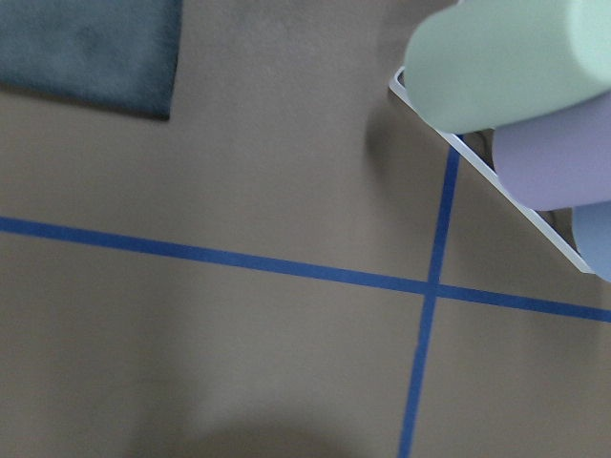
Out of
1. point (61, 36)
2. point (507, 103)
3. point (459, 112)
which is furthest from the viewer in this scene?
point (61, 36)

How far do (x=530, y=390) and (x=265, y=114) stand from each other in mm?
301

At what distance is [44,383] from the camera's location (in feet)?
0.99

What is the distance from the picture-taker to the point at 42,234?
300 millimetres

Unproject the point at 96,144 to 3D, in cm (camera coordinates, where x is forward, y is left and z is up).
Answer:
(30.6, 14.5, 5.8)

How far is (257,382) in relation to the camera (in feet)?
1.06

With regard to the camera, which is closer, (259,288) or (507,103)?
(507,103)

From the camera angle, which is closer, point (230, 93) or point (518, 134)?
point (518, 134)

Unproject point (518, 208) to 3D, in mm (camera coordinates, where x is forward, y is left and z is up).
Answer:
(350, -168, 15)

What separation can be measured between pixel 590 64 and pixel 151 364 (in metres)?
0.31

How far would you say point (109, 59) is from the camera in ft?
0.98

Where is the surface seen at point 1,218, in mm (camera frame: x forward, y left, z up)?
(296, 206, 6)

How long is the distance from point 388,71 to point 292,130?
0.09 meters

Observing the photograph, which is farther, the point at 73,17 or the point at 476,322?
the point at 476,322

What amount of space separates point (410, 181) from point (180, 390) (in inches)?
9.01

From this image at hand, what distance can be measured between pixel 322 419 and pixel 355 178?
0.18 meters

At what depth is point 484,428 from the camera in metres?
0.35

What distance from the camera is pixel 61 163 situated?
0.30 metres

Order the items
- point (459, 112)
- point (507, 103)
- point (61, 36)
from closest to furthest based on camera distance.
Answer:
point (507, 103)
point (459, 112)
point (61, 36)

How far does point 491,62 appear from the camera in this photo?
0.713 ft

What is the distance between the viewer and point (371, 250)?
335 mm

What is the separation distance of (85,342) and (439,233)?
0.27 meters

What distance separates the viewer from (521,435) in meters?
0.35
